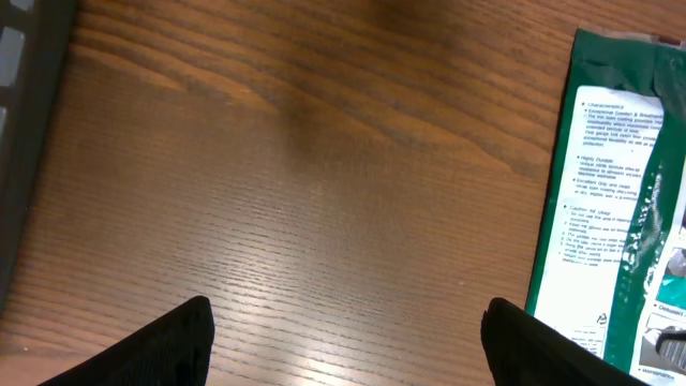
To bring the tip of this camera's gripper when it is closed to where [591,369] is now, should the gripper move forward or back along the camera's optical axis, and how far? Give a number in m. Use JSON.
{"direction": "back", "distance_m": 0.036}

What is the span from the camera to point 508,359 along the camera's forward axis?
0.083m

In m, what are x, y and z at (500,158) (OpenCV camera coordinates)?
(0.105, -0.024, 0.238)

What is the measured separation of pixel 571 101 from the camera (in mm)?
234

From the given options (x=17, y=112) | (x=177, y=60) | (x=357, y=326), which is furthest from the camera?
(x=357, y=326)

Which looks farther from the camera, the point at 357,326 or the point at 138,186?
the point at 357,326

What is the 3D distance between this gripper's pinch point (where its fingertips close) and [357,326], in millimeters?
157

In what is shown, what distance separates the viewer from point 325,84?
223mm

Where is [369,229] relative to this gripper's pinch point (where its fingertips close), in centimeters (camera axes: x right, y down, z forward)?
(1.7, -0.9, 14.0)

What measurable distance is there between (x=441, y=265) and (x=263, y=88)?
167mm

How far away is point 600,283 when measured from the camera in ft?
0.779

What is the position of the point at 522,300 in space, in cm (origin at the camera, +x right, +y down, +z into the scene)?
(12.7, 7.7, 25.0)

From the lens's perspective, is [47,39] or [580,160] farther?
[580,160]

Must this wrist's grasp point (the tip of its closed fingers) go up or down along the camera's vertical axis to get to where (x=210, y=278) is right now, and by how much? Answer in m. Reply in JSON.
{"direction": "down", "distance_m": 0.022}

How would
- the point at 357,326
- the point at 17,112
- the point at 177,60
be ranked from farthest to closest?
the point at 357,326, the point at 177,60, the point at 17,112

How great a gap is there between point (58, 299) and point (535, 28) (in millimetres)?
360

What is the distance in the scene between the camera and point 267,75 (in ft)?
0.719

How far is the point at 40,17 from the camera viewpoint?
0.552 ft

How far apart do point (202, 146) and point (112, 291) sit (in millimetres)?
112

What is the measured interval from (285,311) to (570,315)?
0.647 feet

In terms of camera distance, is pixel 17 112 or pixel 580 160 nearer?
pixel 17 112

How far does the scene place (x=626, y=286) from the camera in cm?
23.7

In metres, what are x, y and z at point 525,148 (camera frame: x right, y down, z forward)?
(0.124, -0.031, 0.239)

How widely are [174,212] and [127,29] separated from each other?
0.115m

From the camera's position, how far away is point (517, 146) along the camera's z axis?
23.8 centimetres

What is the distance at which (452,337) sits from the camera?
248 millimetres

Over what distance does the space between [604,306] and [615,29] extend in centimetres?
19.0
